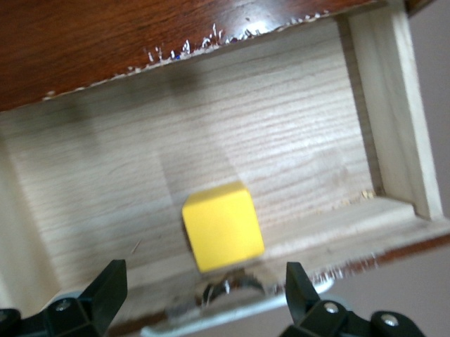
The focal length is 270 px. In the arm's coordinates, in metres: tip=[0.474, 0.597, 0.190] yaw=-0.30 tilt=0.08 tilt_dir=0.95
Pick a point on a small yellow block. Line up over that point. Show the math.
Small yellow block: at (219, 214)
Spot straight below the gripper: (210, 251)
Gap right in the picture ≈ 0.007 m
Gap up in the picture ≈ 0.027 m
Picture right, in the arm's axes = (cos(yaw), sin(yaw)) = (cos(-0.30), sin(-0.30)) = (0.955, -0.296)
Picture up, in the arm's axes = (-sin(yaw), cos(yaw)) = (0.296, 0.955)
Move = gap right · picture right + gap up · picture up = 0.007 · (0.955, -0.296) + 0.027 · (0.296, 0.955) = (0.015, 0.024) m
Goal = tip + move = (0.474, 0.597) + (0.015, 0.024) = (0.489, 0.621) m
Length of the move = √(0.015² + 0.024²) = 0.028 m
Already lined up (within 0.02 m)? 0.028 ≥ 0.02, so no
